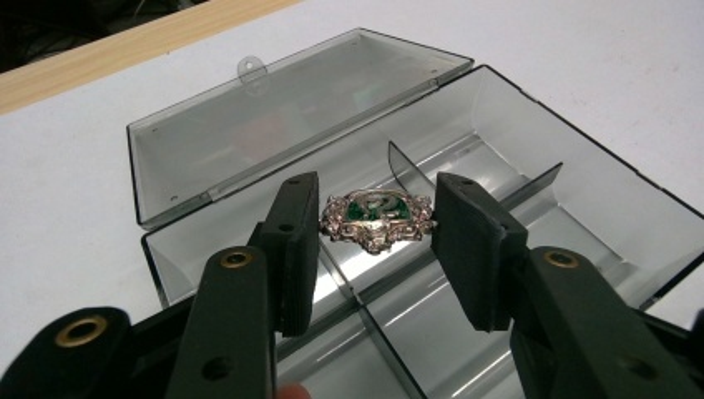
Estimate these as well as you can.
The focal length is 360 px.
What's the z-distance of the spot at <128, 78> from the camera? Tell me briefly.
About 0.273 m.
In terms of depth, which comes first from the camera: the spot at <572, 65> or the spot at <93, 77>? Tell me briefly.
The spot at <572, 65> is in front.
Which of the two, the spot at <218, 90> or the spot at <424, 140>, is further from the camera? Tell me briefly.
The spot at <218, 90> lies farther out.
